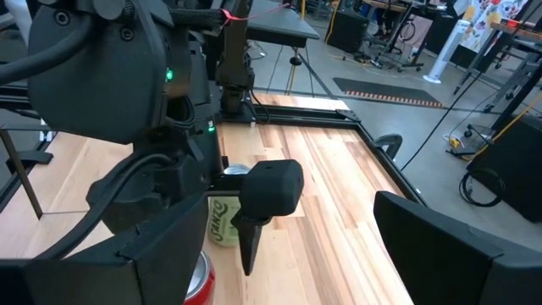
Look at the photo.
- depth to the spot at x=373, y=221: 52.6 centimeters
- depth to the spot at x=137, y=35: 12.3 centimeters
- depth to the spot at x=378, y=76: 401.1 centimeters
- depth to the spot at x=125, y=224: 17.4 centimeters
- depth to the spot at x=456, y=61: 492.1 centimeters
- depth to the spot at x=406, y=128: 284.2 centimeters
